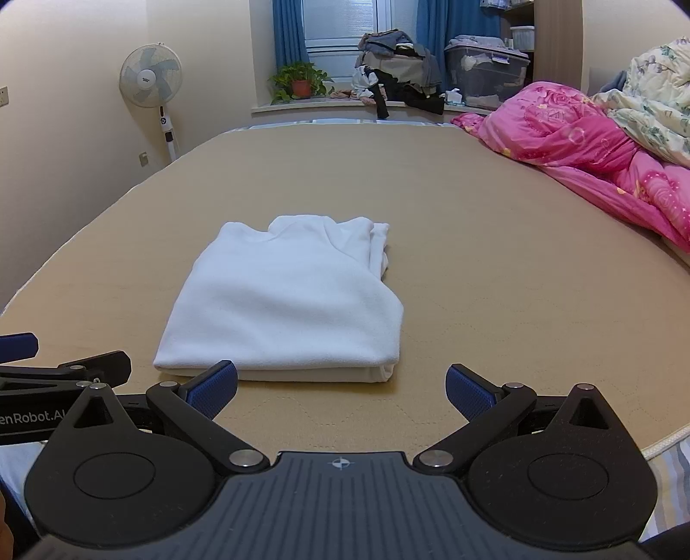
The point at column 359, row 301 appears at a camera distance of 0.330 m.
The point at column 264, row 128 appears at a camera distance of 1.514 m.
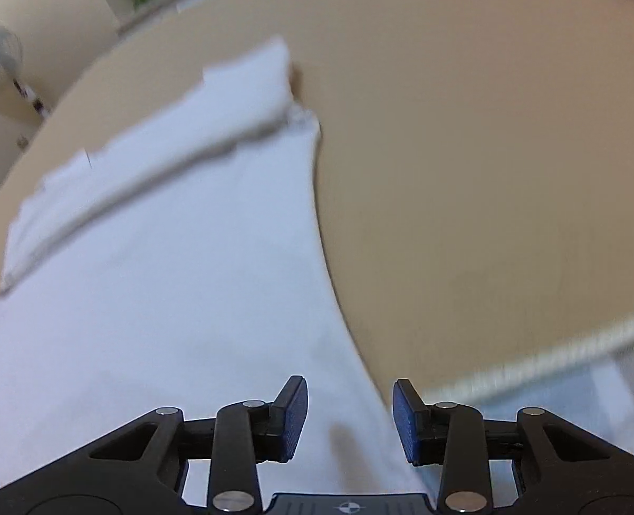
The point at column 200, row 384 appears at a camera distance of 0.235 m.
The point at column 57, row 217 appears at a camera distance of 0.461 m.
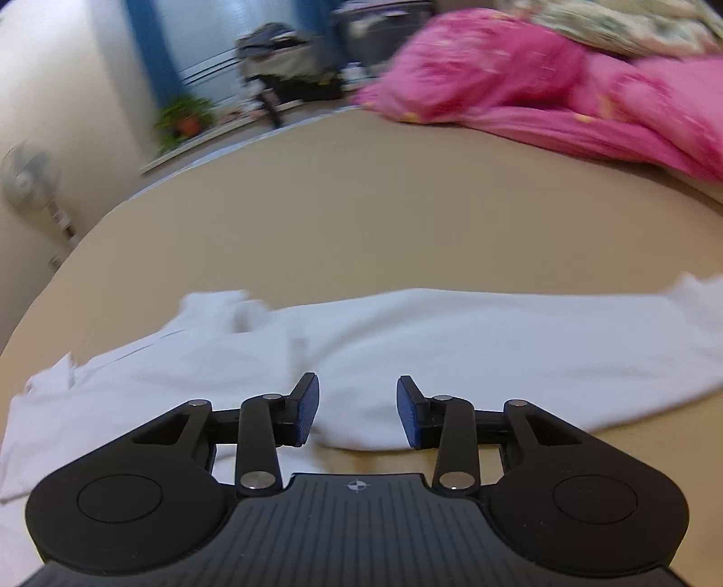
The point at column 482, row 145 appears at a camera distance of 0.646 m.
The point at column 585, row 135 appears at a camera distance of 0.489 m.
